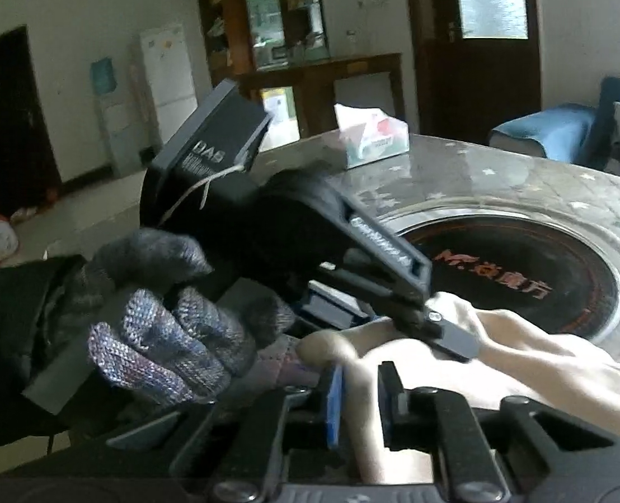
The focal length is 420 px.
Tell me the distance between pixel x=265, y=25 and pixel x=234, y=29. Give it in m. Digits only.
0.35
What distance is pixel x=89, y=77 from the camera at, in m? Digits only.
3.88
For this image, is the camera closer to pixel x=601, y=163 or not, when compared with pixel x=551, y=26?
Yes.
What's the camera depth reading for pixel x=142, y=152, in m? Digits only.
4.46
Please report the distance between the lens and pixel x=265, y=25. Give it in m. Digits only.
3.99
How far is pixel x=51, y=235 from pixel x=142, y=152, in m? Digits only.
1.46
